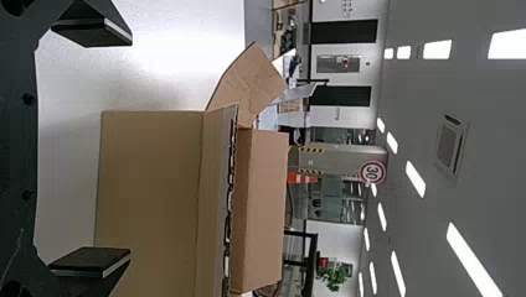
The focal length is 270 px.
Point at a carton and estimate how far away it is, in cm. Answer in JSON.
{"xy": [192, 175], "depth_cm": 27.6}
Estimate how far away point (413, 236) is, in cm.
521.7
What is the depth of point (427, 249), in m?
4.505
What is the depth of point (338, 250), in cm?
1051.9
